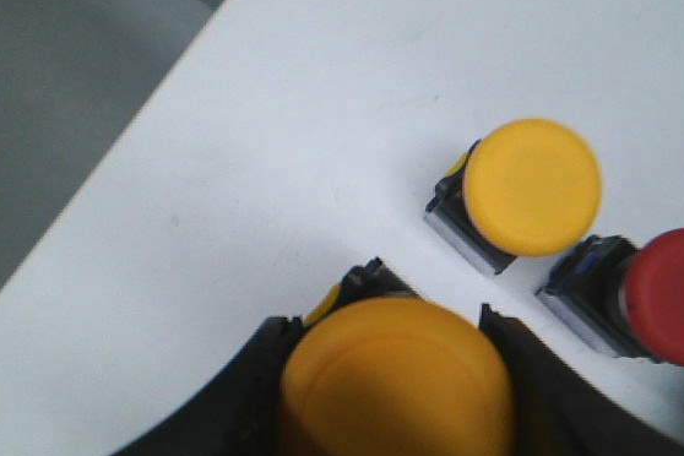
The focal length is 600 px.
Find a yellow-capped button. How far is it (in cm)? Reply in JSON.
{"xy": [531, 185], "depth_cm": 16.6}
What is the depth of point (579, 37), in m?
0.254
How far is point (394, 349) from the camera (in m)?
0.097
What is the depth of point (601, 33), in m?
0.254
